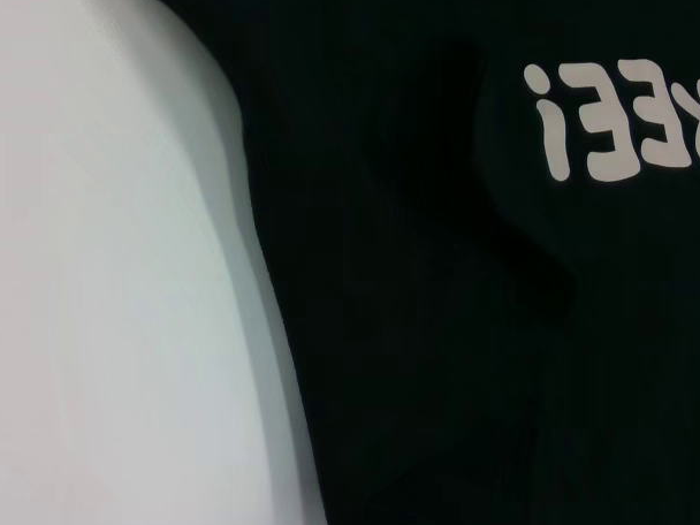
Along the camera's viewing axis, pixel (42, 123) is 7.3 inches out.
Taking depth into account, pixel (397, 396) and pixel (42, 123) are 5.0 inches apart.
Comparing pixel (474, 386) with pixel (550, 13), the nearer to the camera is pixel (474, 386).
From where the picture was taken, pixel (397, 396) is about 8.3 inches away.
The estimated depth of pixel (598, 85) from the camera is 12.0 inches.
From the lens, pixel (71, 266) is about 7.1 inches away.
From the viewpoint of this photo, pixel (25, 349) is 6.7 inches away.
